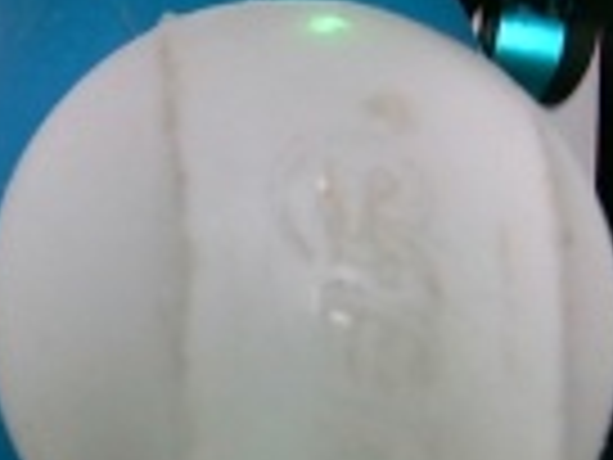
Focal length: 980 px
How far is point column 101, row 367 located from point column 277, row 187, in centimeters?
1.7cm.
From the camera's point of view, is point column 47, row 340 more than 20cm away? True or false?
False.
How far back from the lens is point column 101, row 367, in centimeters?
6.4cm.
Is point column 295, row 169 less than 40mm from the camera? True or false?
False.
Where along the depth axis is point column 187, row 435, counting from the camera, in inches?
2.4in.
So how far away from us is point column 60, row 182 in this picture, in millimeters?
68mm.
